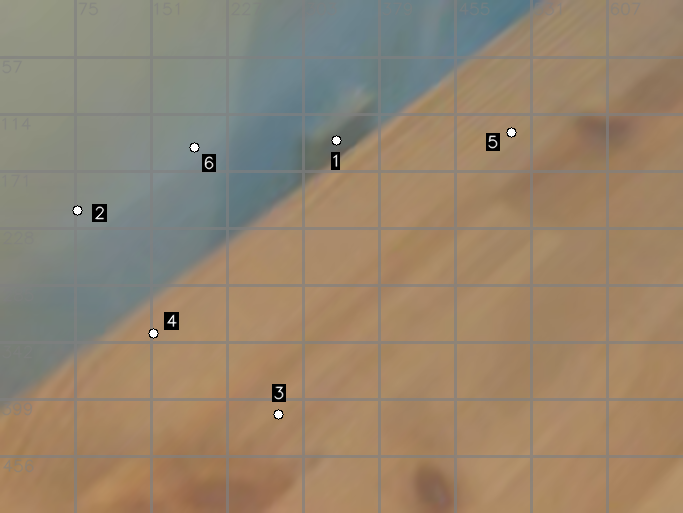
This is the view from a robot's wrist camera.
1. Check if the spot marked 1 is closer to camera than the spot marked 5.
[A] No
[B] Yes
[A] No
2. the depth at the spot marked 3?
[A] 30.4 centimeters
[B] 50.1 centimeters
[B] 50.1 centimeters
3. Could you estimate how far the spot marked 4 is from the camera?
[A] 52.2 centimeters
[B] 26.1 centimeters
[A] 52.2 centimeters
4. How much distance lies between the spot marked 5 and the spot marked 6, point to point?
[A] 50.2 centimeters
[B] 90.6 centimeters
[A] 50.2 centimeters
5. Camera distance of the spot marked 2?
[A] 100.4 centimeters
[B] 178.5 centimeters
[A] 100.4 centimeters
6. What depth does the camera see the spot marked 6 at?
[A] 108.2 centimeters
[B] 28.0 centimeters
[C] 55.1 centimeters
[A] 108.2 centimeters
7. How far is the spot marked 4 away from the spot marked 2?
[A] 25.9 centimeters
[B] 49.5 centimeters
[B] 49.5 centimeters
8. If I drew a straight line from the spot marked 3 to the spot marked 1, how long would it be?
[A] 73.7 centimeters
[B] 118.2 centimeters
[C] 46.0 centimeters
[A] 73.7 centimeters
